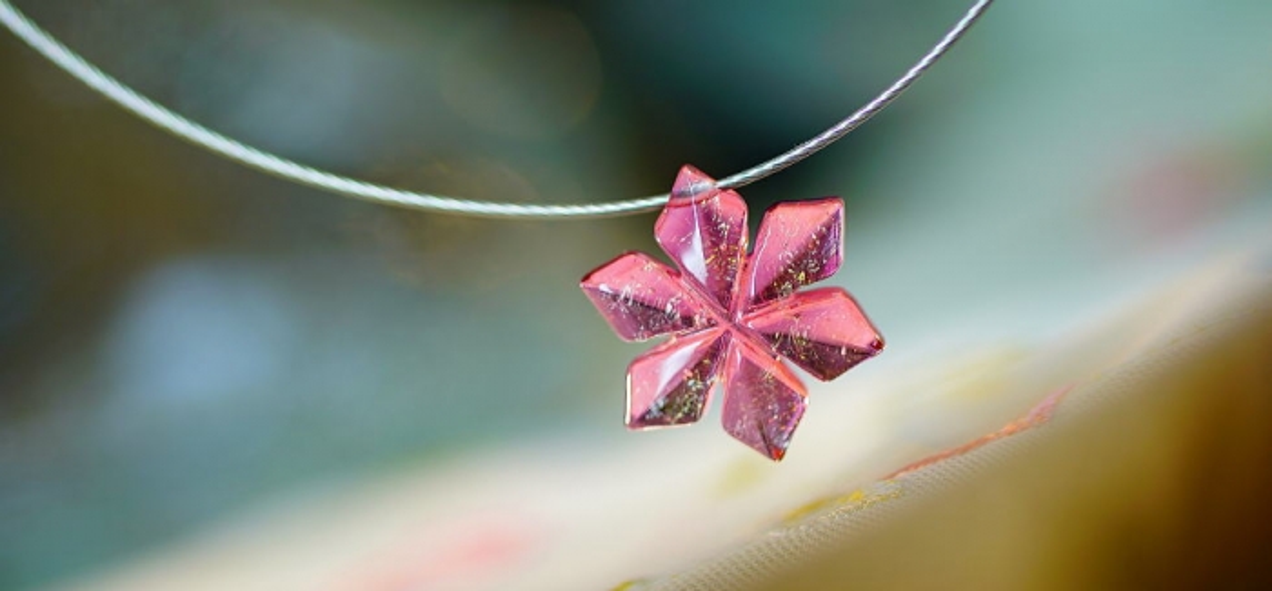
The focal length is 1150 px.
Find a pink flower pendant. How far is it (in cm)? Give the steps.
Pixel: (735, 311)
Edge pixels: (611, 322), (854, 304)
Size in the image = sqrt((854 - 611)**2 + (322 - 304)**2) = 244 px
Real size ~ 1.5 cm
Depth = focal length * real size / size in the image = 1150 * 1.5 / 244 = 7.1 cm
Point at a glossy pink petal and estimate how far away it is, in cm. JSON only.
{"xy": [704, 233], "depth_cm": 7.2}
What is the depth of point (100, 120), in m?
0.068
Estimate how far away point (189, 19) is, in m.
0.071
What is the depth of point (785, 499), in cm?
8.5
